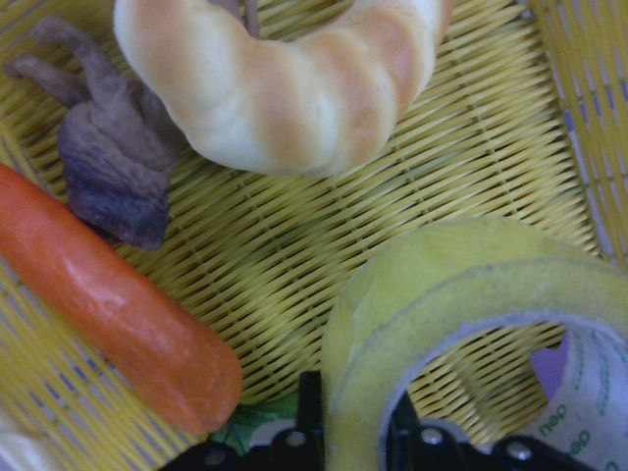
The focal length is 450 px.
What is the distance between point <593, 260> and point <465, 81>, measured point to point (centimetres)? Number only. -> 11.9
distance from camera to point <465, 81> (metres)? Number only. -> 0.203
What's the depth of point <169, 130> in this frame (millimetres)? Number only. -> 157
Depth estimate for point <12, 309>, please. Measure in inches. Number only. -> 6.2
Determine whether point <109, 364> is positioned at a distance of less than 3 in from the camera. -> no
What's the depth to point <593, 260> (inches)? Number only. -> 4.3
